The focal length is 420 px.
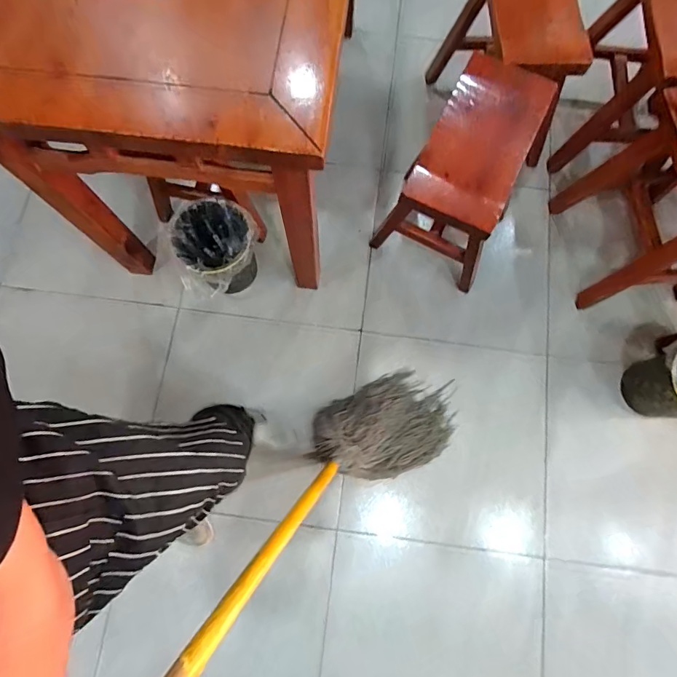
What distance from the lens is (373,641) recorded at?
4.150ft

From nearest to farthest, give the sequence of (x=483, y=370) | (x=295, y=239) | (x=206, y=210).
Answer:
(x=295, y=239) → (x=206, y=210) → (x=483, y=370)

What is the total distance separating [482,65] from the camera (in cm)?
104.5

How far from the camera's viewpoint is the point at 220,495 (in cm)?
74.3

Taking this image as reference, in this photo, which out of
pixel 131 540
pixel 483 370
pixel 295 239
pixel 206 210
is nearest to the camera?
pixel 131 540

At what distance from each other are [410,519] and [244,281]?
89.1 centimetres

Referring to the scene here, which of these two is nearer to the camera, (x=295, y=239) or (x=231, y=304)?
(x=295, y=239)

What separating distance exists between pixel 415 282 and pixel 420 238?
0.212 meters

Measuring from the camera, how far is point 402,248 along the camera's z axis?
4.713 feet

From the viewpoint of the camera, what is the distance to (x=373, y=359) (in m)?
1.347

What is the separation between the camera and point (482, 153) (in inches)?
39.86

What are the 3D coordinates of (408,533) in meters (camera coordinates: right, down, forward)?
(0.209, 0.582, 1.248)

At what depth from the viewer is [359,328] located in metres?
1.368

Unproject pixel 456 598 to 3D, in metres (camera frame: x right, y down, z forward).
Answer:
(0.351, 0.776, 1.249)

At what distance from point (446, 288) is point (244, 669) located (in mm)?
1260

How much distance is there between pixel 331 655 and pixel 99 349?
1.212 meters

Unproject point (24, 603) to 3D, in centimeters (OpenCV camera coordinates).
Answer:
(-20.1, 17.0, 26.8)

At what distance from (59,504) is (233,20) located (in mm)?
866

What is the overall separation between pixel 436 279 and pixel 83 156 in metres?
1.039

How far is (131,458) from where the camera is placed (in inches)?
21.03

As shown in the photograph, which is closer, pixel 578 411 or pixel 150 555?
pixel 150 555

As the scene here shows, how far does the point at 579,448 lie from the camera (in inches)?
51.08

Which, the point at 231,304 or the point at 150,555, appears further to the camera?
the point at 231,304
